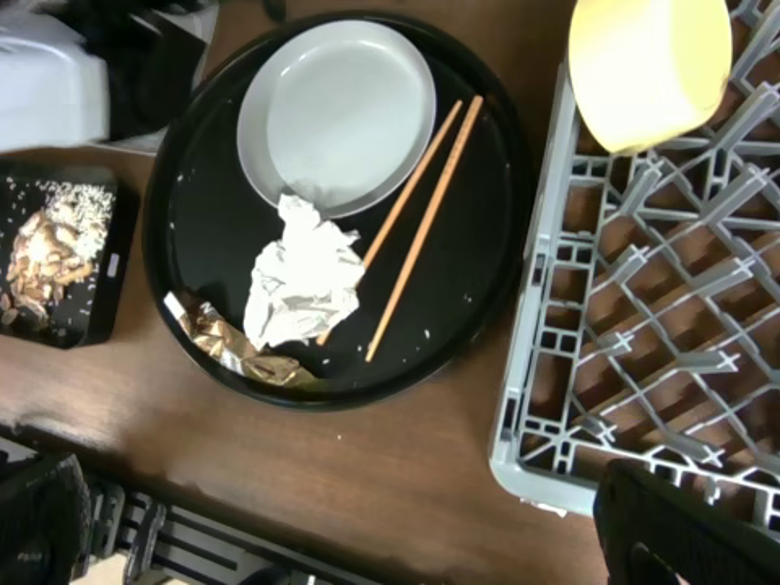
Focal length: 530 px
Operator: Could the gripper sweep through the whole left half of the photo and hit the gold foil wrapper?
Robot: Yes.
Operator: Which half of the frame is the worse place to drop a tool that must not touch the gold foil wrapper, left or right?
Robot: Left.
